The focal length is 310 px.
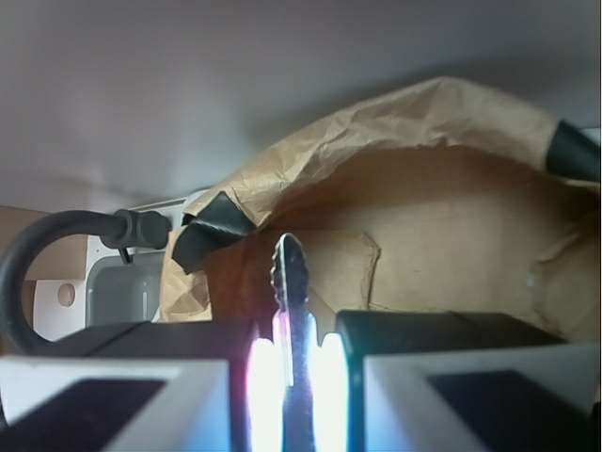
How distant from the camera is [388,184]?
206 millimetres

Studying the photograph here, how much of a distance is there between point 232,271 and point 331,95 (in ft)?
0.46

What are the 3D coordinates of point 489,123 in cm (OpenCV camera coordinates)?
(7.4, -3.9, 10.8)

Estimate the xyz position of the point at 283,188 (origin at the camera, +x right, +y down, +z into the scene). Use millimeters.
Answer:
(-1, -19, 140)

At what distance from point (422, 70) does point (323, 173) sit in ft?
0.20

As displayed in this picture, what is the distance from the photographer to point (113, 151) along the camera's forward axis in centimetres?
19.9

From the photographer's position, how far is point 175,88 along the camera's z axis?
13.9cm

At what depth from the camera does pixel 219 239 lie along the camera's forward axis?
0.14 metres

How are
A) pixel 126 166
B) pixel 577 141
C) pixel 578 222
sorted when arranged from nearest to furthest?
pixel 577 141
pixel 578 222
pixel 126 166

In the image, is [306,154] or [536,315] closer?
[306,154]

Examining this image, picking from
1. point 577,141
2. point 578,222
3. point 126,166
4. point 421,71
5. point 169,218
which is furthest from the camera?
point 169,218

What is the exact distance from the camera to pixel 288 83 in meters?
0.14

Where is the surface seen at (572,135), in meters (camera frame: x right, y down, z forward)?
(0.092, -0.031, 0.091)

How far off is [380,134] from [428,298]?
12.4cm

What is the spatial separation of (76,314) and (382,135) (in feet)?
1.34

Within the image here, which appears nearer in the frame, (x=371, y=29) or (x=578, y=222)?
(x=371, y=29)

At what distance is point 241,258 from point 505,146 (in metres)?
0.18

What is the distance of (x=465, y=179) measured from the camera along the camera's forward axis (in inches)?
7.49

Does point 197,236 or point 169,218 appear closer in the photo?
point 197,236

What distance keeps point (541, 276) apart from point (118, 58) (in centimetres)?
24.8

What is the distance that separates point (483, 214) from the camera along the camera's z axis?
0.19 m

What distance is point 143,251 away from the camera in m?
0.33

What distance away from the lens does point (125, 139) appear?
0.606ft
